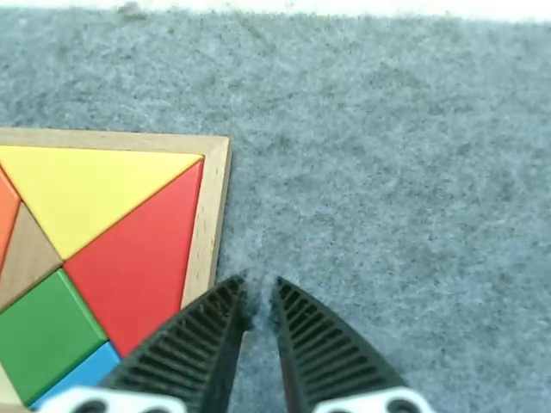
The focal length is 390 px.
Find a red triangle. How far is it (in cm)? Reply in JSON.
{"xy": [126, 274], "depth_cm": 15.0}
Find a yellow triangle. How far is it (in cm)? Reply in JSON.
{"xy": [77, 191], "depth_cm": 16.2}
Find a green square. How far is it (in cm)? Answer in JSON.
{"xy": [50, 330], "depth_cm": 14.4}
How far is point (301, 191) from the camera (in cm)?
16.8
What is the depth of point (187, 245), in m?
0.153
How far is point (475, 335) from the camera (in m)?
0.146
